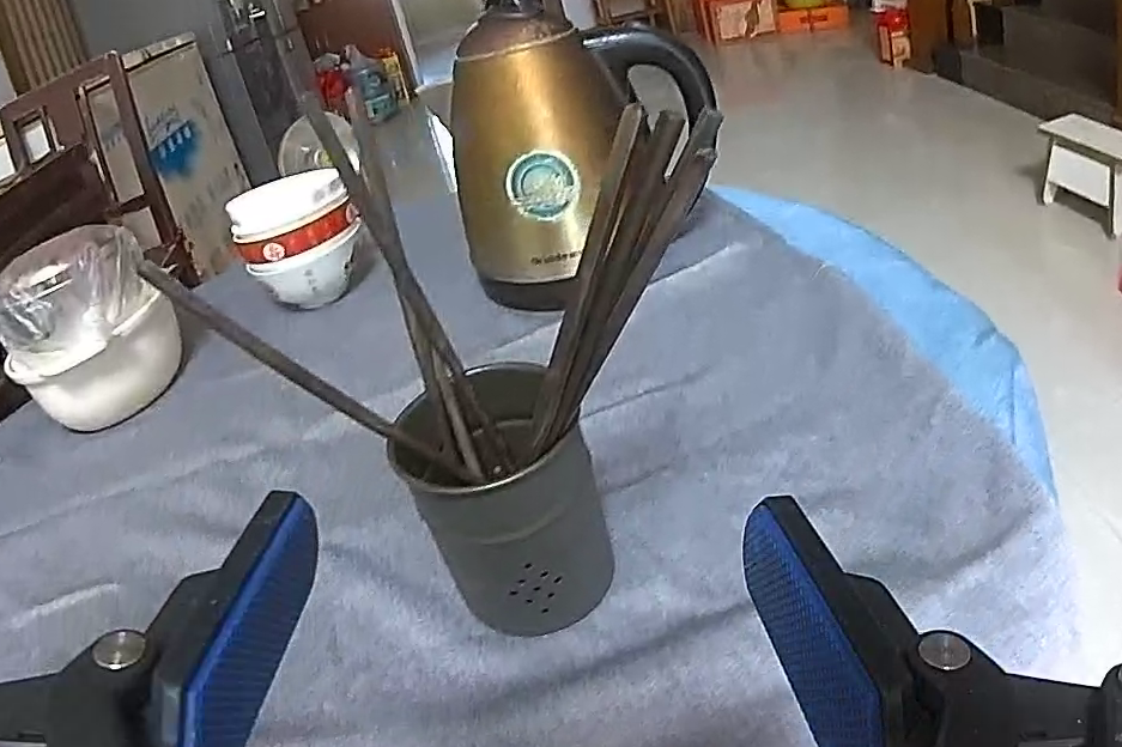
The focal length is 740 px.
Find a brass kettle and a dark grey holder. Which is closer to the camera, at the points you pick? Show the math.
Brass kettle: pixel (541, 93), depth ≈ 50.2 cm
Dark grey holder: pixel (521, 542), depth ≈ 27.7 cm
Comparison: 27.7 < 50.2
Answer: dark grey holder
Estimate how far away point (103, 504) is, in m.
0.474
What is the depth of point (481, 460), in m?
0.323
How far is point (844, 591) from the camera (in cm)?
8.8
